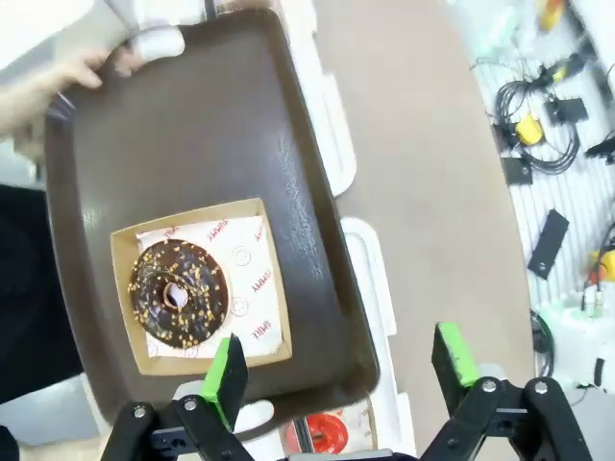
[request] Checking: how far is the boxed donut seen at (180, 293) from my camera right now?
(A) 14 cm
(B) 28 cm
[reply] (B)
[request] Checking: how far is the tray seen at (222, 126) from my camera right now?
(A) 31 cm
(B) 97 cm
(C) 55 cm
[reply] (A)
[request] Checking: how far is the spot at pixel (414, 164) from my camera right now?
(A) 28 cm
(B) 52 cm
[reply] (B)
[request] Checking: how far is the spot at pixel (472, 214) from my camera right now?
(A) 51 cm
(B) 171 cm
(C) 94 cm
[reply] (A)
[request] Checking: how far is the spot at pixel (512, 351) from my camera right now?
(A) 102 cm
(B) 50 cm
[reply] (B)
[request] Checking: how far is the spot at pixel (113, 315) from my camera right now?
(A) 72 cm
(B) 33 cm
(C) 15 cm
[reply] (B)
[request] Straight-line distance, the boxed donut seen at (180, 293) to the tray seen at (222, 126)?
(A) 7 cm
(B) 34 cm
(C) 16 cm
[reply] (C)
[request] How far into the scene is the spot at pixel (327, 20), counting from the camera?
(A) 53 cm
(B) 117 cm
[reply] (A)
